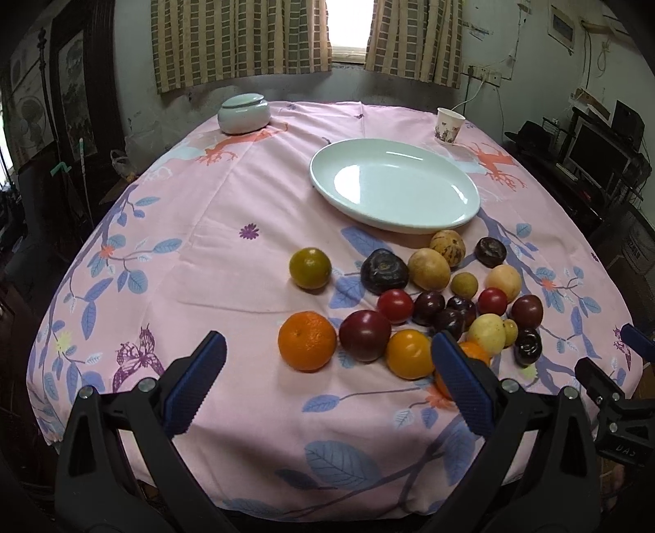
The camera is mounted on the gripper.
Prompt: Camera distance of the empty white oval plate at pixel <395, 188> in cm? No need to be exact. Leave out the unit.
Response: 36

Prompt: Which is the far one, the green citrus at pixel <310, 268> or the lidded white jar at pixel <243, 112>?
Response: lidded white jar

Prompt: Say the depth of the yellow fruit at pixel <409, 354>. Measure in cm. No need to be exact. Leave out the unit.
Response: 17

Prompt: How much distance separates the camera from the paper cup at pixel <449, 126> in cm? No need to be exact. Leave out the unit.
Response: 49

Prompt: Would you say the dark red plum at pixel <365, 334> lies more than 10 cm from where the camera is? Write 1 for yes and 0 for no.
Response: 1

